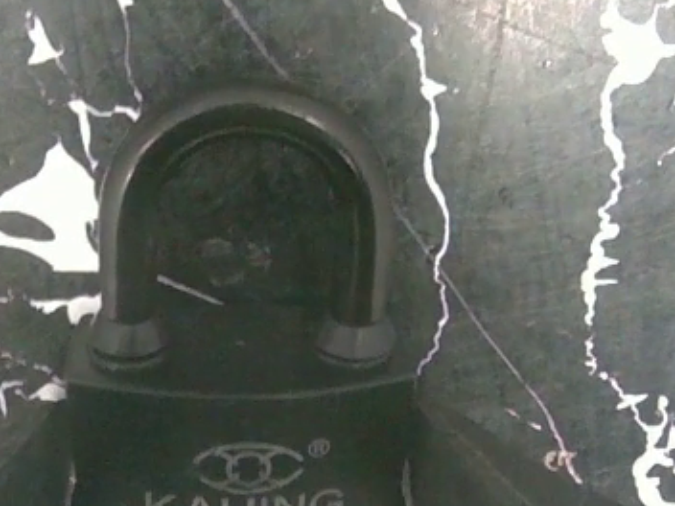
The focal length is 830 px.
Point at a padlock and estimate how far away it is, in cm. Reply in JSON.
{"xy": [240, 409], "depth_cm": 12.0}
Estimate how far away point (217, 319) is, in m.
0.135
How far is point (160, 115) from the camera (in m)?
0.113
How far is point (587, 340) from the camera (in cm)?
14.7
